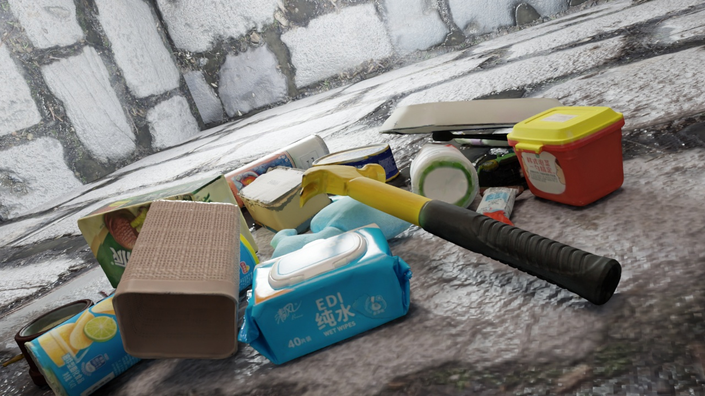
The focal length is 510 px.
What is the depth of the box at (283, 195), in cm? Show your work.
Edge pixels: (257, 176), (308, 228)
Real size parallel to the image plane ≈ 10.3 cm
Apparent size = √((308 − 257)² + (228 − 176)²) = 73 px
Depth = focal length × real size / apparent size = 510 × 10.3 / 73 = 72.0 cm
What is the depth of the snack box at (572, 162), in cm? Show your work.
Edge pixels: (508, 141), (622, 141)
Real size parallel to the image plane ≈ 10.9 cm
Apparent size = 622 − 508 = 114 px
Depth = focal length × real size / apparent size = 510 × 10.9 / 114 = 48.8 cm
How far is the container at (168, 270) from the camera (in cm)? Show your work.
Edge pixels: (176, 200), (176, 357)
Real size parallel to the image plane ≈ 13.5 cm
Apparent size = 357 − 200 = 157 px
Depth = focal length × real size / apparent size = 510 × 13.5 / 157 = 43.9 cm
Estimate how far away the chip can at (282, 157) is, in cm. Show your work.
Edge pixels: (231, 191), (327, 145)
Real size parallel to the image plane ≈ 19.5 cm
Apparent size = √((327 − 231)² + (191 − 145)²) = 106 px
Depth = focal length × real size / apparent size = 510 × 19.5 / 106 = 93.8 cm
